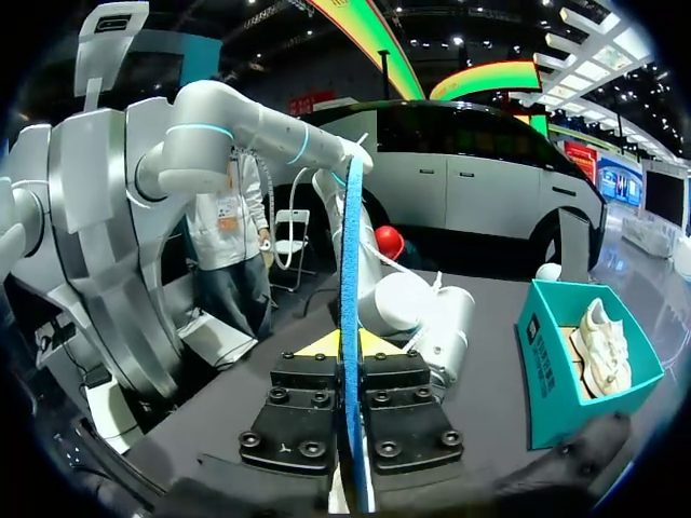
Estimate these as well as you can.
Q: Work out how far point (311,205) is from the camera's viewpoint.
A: 2751 millimetres
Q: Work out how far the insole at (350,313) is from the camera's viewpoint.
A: 99 millimetres
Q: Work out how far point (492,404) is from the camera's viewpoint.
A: 286 millimetres
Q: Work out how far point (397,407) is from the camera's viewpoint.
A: 64 millimetres
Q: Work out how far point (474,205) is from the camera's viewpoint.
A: 2045 millimetres
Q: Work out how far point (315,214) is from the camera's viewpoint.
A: 2758 millimetres
